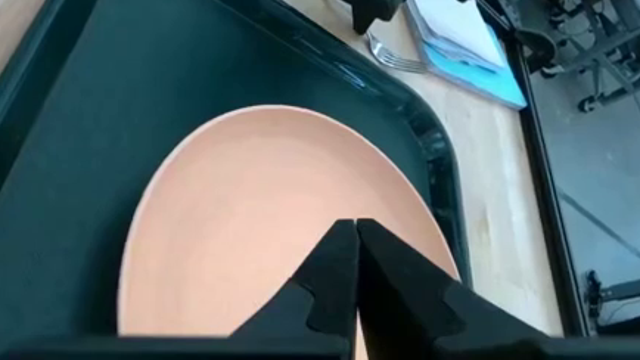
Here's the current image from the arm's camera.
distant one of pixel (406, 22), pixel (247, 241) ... pixel (406, 22)
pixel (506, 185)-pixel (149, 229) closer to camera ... pixel (149, 229)
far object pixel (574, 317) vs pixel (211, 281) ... pixel (574, 317)
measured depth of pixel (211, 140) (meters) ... 0.273
